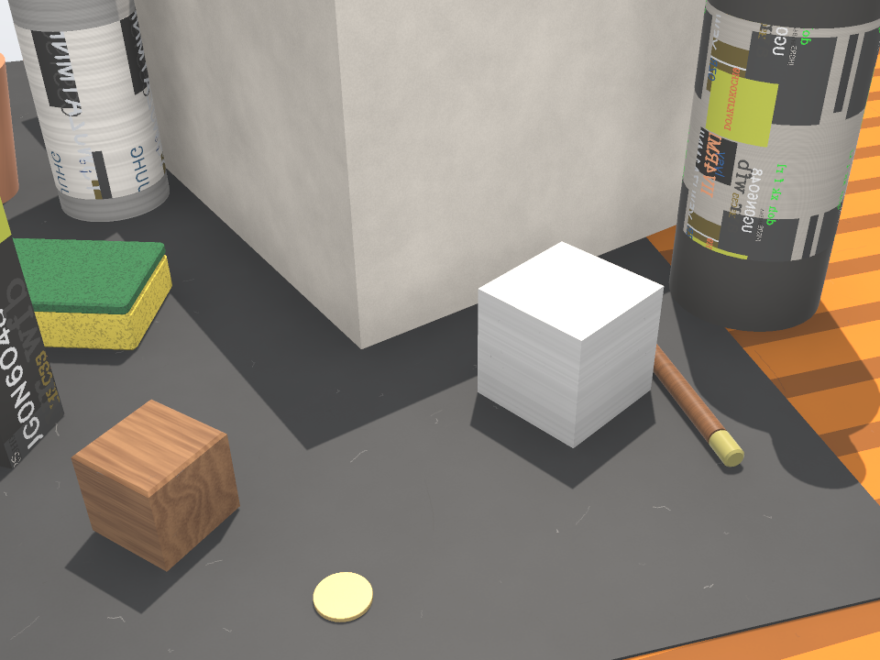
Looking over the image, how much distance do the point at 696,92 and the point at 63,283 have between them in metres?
0.32

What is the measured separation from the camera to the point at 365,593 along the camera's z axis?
0.36m

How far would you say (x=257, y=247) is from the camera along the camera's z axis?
0.56 metres

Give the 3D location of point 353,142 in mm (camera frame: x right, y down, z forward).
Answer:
(-37, -80, 428)

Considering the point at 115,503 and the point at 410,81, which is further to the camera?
the point at 410,81

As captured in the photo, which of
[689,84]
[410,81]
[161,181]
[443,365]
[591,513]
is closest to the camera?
[591,513]

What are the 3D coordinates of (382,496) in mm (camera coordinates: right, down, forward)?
(-23, 67, 404)

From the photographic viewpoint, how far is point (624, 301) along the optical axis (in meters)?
0.42

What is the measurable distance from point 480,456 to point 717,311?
0.15 meters

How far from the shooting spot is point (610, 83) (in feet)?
1.64

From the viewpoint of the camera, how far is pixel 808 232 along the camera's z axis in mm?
465

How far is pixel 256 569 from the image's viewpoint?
37.3 cm

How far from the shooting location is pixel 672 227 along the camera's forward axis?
58.4cm

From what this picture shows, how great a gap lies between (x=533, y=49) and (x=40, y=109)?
290mm

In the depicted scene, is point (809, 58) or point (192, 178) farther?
point (192, 178)

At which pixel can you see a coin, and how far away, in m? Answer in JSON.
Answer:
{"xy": [343, 597], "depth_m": 0.359}

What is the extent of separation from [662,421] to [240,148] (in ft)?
0.86

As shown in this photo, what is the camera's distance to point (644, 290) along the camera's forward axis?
1.389ft
